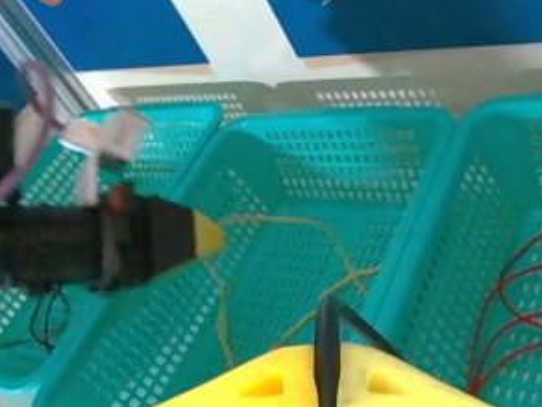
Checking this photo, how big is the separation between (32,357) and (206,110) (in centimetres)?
32.0

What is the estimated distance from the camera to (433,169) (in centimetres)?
56.2

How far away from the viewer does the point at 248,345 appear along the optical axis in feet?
2.198

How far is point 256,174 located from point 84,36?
0.314m

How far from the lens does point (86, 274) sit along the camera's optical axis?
509mm

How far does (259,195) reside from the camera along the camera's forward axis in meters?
0.763

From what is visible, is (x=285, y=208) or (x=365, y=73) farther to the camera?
(x=285, y=208)

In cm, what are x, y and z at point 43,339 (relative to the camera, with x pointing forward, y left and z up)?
(81.1, 24.2, -14.3)

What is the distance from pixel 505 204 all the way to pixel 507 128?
0.066 m

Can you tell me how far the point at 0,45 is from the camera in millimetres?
929

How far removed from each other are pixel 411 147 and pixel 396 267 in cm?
16.6

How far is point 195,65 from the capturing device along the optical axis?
2.735ft

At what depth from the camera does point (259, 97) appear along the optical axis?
2.684 ft

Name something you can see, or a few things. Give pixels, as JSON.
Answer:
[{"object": "black cables", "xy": [34, 320]}, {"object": "thin black cable", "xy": [326, 332]}]

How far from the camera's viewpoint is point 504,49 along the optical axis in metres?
0.596

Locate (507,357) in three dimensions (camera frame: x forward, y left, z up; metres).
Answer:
(0.535, -0.174, -0.113)

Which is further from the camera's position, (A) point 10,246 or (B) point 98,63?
(B) point 98,63

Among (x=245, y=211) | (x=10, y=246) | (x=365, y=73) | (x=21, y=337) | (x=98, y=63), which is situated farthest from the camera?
(x=98, y=63)
